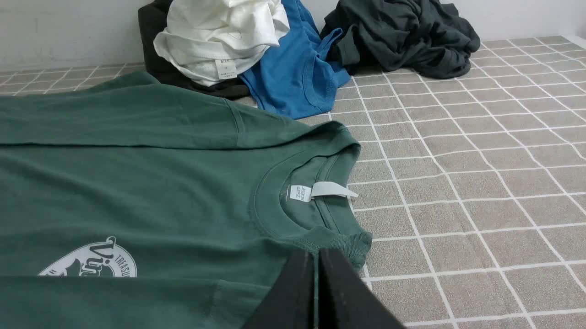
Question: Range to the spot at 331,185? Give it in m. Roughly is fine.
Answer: 0.40 m

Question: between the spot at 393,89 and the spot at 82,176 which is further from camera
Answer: the spot at 393,89

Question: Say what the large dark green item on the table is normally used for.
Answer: Wearing as clothing

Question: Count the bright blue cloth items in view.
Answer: One

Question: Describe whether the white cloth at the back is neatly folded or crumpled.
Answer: The white cloth is crumpled in a heap.

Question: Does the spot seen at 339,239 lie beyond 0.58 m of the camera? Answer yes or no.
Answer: no

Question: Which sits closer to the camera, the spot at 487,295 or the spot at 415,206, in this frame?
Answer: the spot at 487,295

